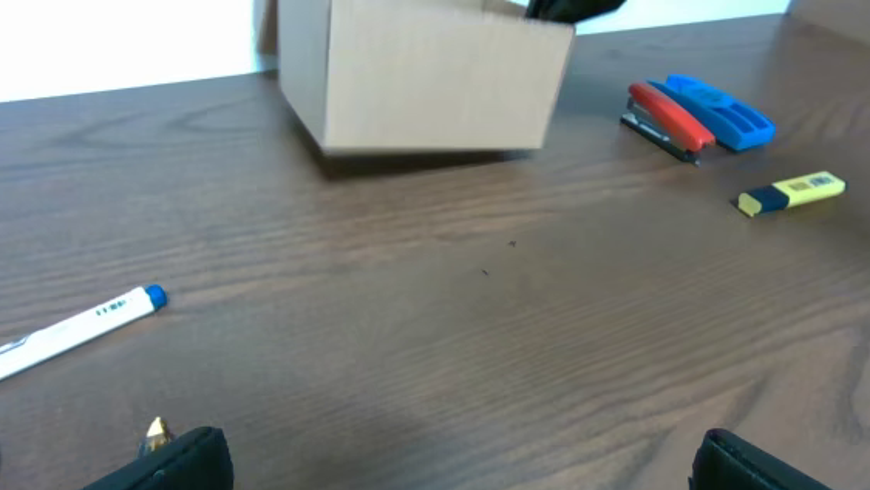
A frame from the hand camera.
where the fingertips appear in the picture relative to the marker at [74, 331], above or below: below
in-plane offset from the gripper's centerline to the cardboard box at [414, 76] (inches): 1.2 left; 1.8 up
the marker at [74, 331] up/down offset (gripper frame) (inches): 2.8 down
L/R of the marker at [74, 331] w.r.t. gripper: left
